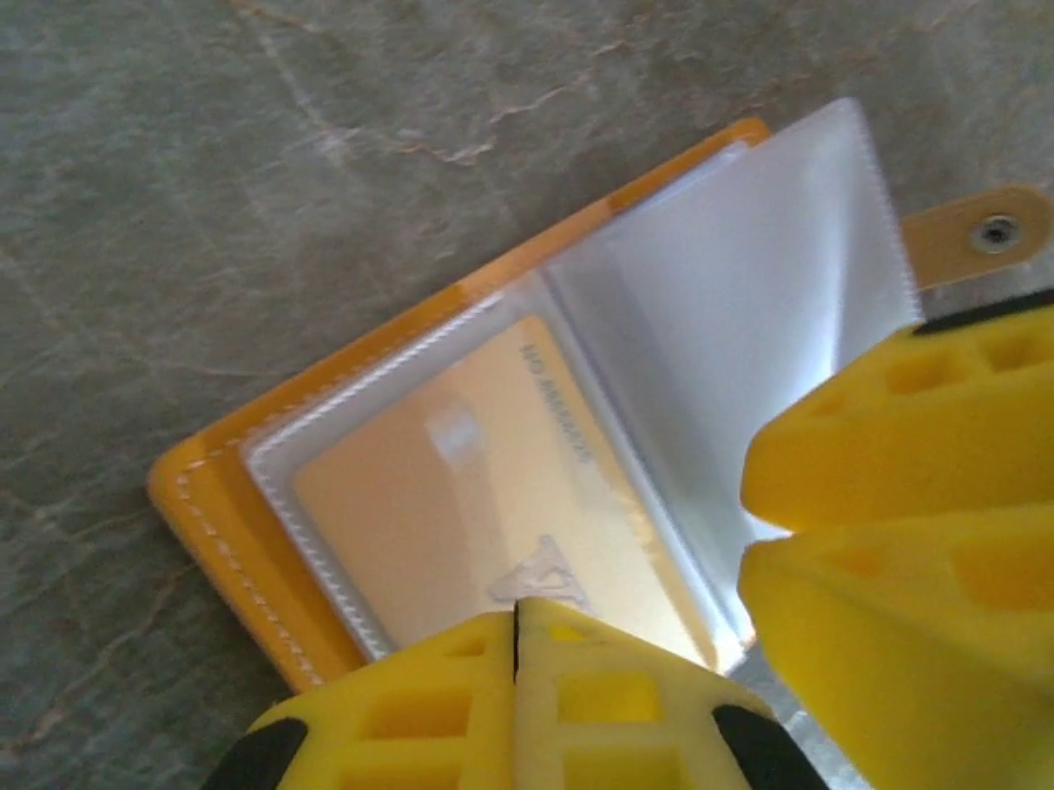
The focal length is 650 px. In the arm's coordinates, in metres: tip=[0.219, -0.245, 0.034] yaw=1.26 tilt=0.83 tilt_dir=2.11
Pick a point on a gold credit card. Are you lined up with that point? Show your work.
Gold credit card: at (485, 494)
Where the gripper would land if lowered straight down: (450, 611)
Offset right in the picture ≈ 0.001 m
Offset up in the picture ≈ 0.020 m
Picture right, in the arm's axes = (cos(yaw), sin(yaw)) = (cos(1.26), sin(1.26)) = (0.306, 0.952)
Picture up, in the arm's axes = (-sin(yaw), cos(yaw)) = (-0.952, 0.306)
Move = offset right × picture right + offset up × picture up = 0.001 × (0.306, 0.952) + 0.020 × (-0.952, 0.306) = (-0.019, 0.007) m
Goal = tip + move = (0.219, -0.245) + (-0.019, 0.007) = (0.200, -0.238) m
Length of the move = √((-0.019)² + 0.007²) = 0.02025 m
Lined up (within 0.02 m)? 0.02025 ≥ 0.02, so no
